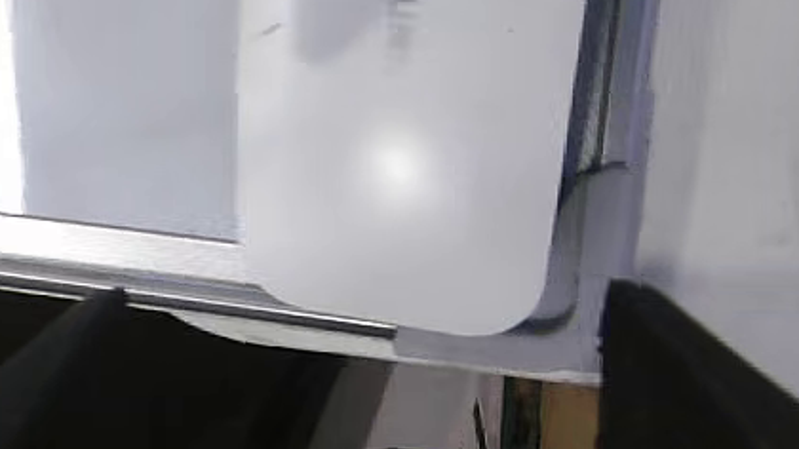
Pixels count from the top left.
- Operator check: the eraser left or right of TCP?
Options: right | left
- right
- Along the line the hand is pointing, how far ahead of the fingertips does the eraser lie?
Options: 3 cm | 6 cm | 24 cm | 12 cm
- 6 cm
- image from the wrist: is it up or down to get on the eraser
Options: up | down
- up
